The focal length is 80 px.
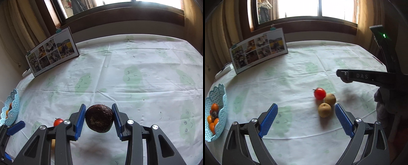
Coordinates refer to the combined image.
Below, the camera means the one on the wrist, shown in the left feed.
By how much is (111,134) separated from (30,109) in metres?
0.27

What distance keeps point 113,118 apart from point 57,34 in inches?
14.93

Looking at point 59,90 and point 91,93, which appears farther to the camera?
point 59,90

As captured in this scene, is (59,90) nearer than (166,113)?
No

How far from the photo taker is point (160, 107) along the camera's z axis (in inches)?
4.67

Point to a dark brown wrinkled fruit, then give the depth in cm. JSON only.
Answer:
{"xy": [99, 120], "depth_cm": 9.8}

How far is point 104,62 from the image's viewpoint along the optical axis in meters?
0.25

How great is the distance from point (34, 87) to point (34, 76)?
114mm

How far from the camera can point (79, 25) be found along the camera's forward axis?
0.58 meters

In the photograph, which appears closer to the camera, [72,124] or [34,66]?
[72,124]

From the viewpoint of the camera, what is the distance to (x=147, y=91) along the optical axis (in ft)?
0.49

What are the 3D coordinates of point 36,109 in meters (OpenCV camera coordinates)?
(-0.203, 0.083, 0.194)

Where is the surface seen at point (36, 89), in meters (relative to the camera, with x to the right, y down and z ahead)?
(-0.274, 0.027, 0.275)

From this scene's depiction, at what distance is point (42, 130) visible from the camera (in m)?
0.06

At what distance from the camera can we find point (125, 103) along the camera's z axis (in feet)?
0.48

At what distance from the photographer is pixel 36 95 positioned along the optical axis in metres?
0.24

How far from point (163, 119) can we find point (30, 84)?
0.52 metres

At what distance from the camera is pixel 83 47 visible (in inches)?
15.34
